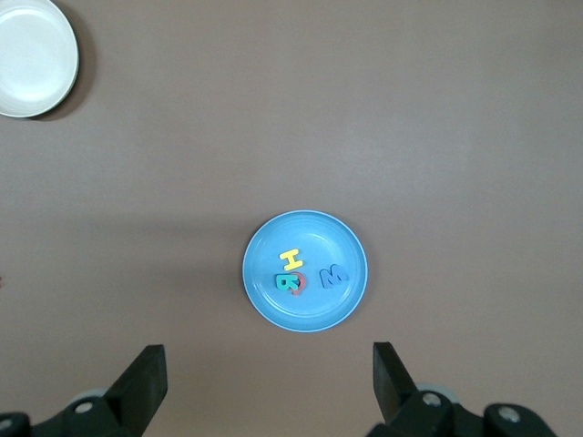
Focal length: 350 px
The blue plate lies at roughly 574 mm from the camera.
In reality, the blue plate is 198 mm wide.
